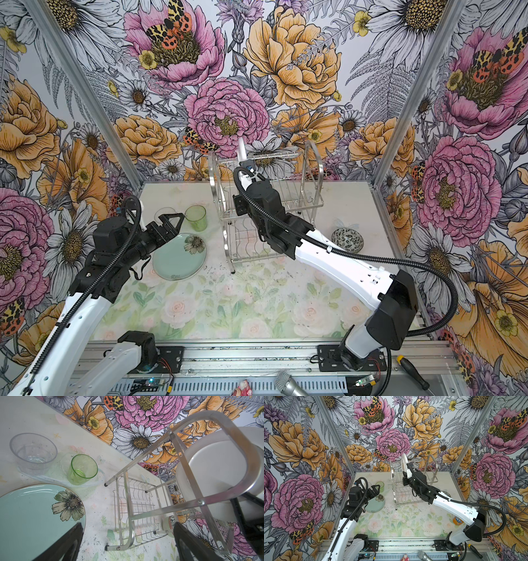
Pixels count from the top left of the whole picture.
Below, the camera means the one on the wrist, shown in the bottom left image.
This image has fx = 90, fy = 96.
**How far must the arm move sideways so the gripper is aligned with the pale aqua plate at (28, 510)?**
257mm to the left

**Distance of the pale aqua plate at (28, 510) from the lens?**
around 240mm

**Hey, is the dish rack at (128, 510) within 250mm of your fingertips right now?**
yes

